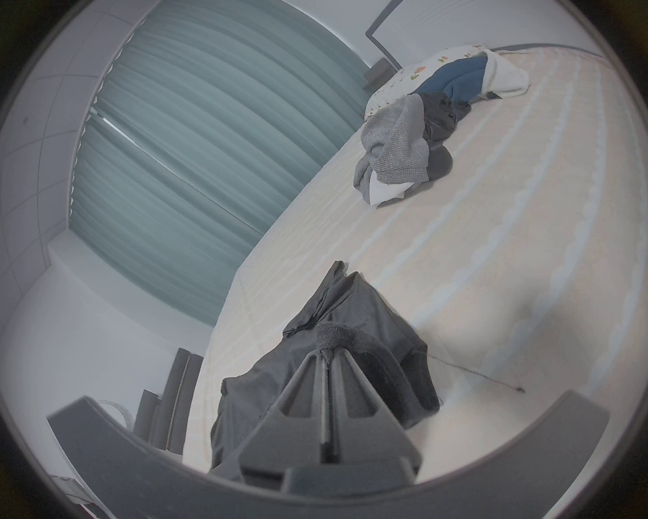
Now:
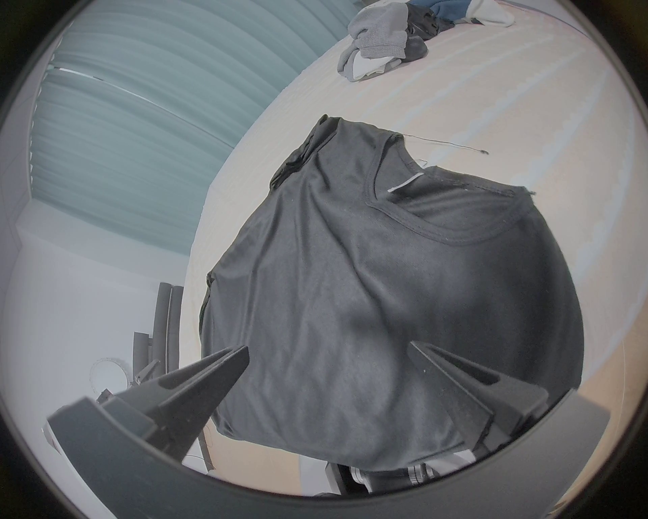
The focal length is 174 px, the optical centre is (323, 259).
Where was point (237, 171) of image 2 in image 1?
[259, 273]
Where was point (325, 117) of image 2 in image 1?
[340, 265]
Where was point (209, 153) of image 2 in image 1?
[238, 236]
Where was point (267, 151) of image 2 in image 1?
[285, 270]
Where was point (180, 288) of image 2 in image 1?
[198, 358]
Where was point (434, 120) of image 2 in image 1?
[468, 319]
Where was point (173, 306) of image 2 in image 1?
[188, 373]
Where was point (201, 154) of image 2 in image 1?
[231, 236]
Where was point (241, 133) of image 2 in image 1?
[268, 220]
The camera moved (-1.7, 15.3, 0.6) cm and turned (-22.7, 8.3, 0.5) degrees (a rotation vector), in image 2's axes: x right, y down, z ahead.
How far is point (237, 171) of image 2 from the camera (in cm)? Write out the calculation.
In image 1: (259, 273)
Lens distortion: too large to triangulate
Depth ≈ 62.4 cm
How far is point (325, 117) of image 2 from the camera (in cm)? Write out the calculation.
In image 1: (340, 265)
Lens distortion: too large to triangulate
Depth ≈ 26.4 cm
